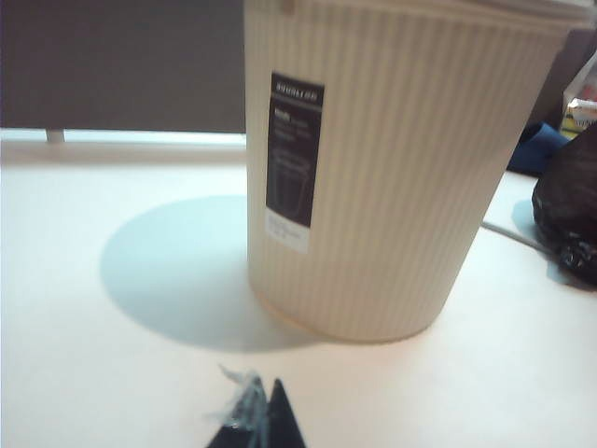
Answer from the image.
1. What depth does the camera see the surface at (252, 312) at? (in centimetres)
~35.7 cm
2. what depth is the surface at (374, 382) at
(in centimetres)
~30.6 cm
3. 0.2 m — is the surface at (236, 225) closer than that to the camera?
no
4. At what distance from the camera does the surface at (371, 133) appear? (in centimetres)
~24.8 cm
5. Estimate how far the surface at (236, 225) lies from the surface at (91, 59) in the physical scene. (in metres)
~0.353 m
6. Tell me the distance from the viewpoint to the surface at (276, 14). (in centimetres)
~24.3 cm
